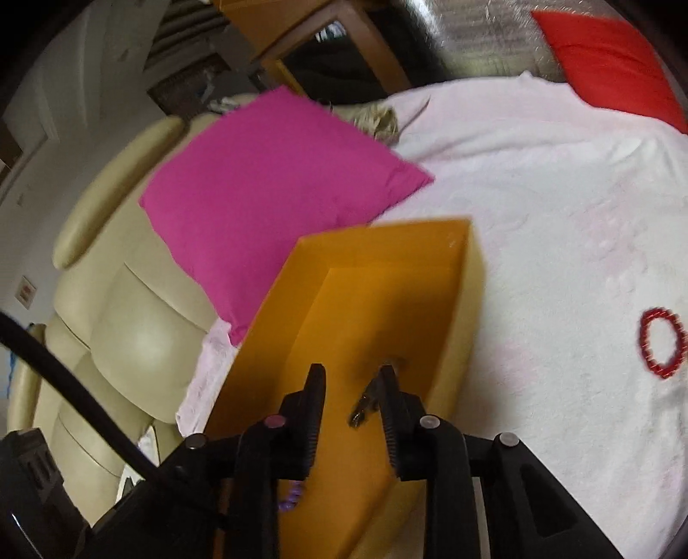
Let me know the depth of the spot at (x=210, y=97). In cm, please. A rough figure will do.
279

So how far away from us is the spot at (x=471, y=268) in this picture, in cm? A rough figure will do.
17

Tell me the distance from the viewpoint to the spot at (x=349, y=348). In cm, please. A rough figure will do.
25

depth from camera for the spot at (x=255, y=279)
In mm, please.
333

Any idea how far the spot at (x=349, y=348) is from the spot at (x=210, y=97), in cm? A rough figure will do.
468

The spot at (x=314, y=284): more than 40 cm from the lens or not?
no

